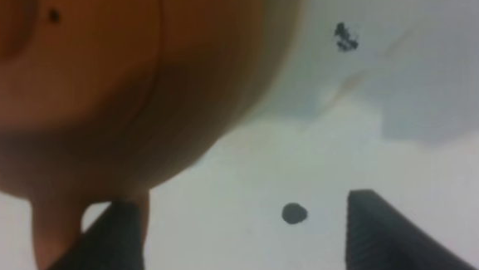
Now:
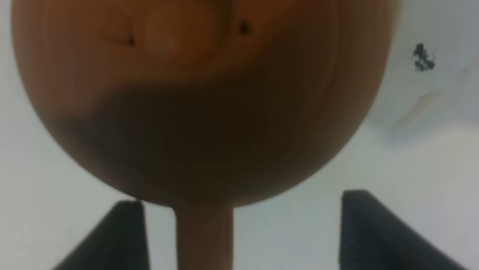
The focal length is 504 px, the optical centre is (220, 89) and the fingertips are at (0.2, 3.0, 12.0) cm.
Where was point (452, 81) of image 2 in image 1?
[379, 60]
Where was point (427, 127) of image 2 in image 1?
[357, 110]
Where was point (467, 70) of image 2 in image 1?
[395, 47]
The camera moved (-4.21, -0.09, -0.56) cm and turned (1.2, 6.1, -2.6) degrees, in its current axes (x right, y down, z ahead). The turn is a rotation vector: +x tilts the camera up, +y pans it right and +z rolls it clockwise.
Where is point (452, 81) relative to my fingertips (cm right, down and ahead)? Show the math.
Match in image 1: (379, 60)
Lens distortion: small
Corrected for the turn = (379, 60) rotated by (-1.2, -6.1, 2.6) degrees = (322, 77)
Parallax in x = 322 - 452 = -130 px
Pixels from centre = 322 - 220 = 102 px
Depth = (focal length * move right - pixels from centre * move ahead) / parallax = (504 * (-4.21) - 102 * (-0.56)) / (-130) = (-2121.84 - (-57.12)) / (-130) = -2064.72 / (-130) = 15.9 cm
Right of the camera = (x - centre x) * depth / focal length = (452 - 220) * 15.9 / 504 = 7.3 cm
Down from the camera = (y - centre y) * depth / focal length = (81 - 89) * 15.9 / 504 = -0.3 cm
Offset = (right, down, depth) - fingertips = (7.3, -0.3, 15.9) - (0.2, 3.0, 12.0) = (7.1, -3.3, 3.9) cm
Would closing now pinch that exact spot? no
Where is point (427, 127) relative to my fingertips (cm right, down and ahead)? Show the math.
Match in image 1: (357, 110)
Lens distortion: small
Corrected for the turn = (357, 110) rotated by (-1.2, -6.1, 2.6) degrees = (300, 125)
Parallax in x = 300 - 427 = -127 px
Pixels from centre = 300 - 220 = 80 px
Depth = (focal length * move right - pixels from centre * move ahead) / parallax = (504 * (-4.21) - 80 * (-0.56)) / (-127) = (-2121.84 - (-44.8)) / (-127) = -2077.04 / (-127) = 16.4 cm
Right of the camera = (x - centre x) * depth / focal length = (427 - 220) * 16.4 / 504 = 6.7 cm
Down from the camera = (y - centre y) * depth / focal length = (127 - 89) * 16.4 / 504 = 1.2 cm
Offset = (right, down, depth) - fingertips = (6.7, 1.2, 16.4) - (0.2, 3.0, 12.0) = (6.5, -1.8, 4.4) cm
Would closing now pinch that exact spot? no
